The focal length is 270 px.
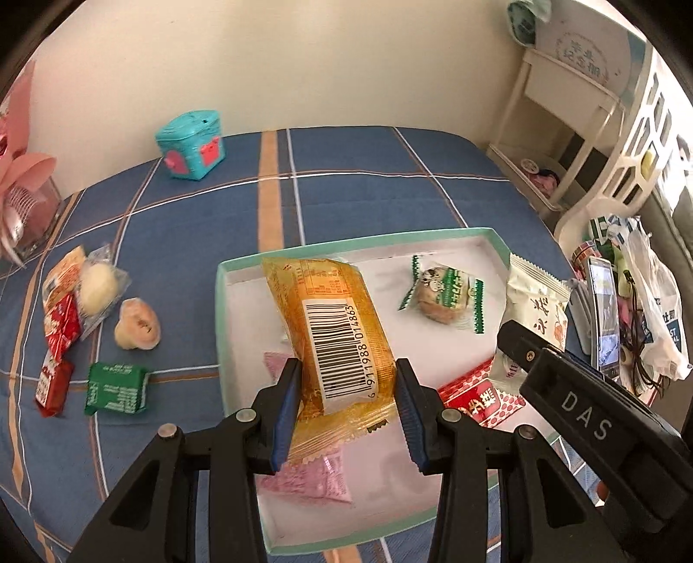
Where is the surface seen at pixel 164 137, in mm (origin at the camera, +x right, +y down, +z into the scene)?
(-234, -207, 239)

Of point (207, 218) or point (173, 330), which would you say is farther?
point (207, 218)

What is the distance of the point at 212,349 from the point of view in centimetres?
19.7

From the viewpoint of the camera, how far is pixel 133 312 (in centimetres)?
17.3

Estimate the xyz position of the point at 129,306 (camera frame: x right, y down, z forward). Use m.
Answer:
(-0.183, 0.007, 0.171)

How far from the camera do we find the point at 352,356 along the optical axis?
0.347 ft

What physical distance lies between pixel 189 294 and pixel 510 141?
69.5 centimetres

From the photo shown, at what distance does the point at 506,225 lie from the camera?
31.6cm

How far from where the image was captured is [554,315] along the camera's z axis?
134 mm

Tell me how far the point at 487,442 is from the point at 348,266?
0.350 feet

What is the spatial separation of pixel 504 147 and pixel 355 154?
397mm

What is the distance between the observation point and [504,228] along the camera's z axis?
312 mm

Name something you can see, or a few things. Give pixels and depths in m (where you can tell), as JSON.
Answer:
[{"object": "teal box", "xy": [191, 145], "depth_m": 0.256}, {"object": "blue checked cloth", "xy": [368, 191], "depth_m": 0.307}, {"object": "green-edged cake packet", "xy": [446, 295], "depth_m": 0.218}, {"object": "pink packet", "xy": [312, 477], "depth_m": 0.130}, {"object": "wrapped pale bun", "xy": [100, 286]}, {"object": "green packet", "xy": [117, 390]}]

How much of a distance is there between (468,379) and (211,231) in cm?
28.8

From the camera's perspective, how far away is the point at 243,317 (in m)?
0.21

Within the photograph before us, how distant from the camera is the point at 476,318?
8.43 inches

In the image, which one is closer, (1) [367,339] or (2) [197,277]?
(1) [367,339]
